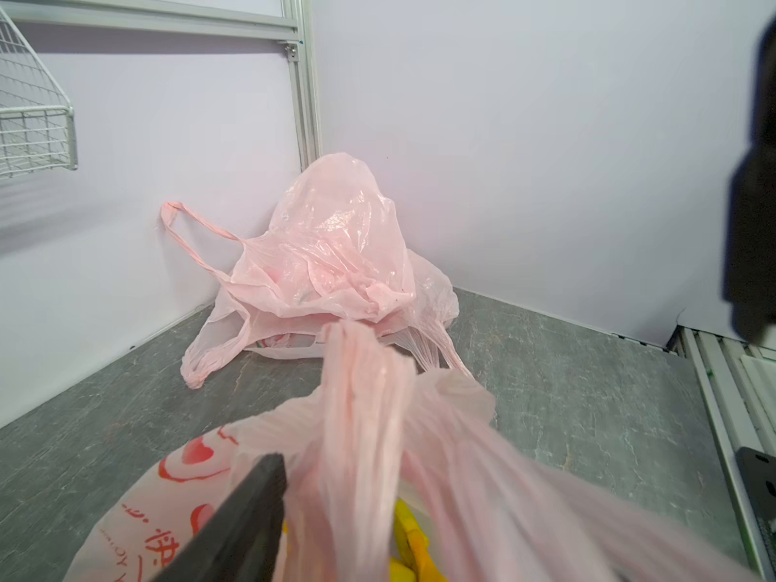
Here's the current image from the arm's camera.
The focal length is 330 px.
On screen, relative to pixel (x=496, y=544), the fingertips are higher.
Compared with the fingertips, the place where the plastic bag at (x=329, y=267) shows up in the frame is higher.
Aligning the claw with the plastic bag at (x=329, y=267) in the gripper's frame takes 8.2 cm to the left and 12.5 cm down.
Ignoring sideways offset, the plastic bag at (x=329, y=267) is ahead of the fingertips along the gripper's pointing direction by 42.3 cm.
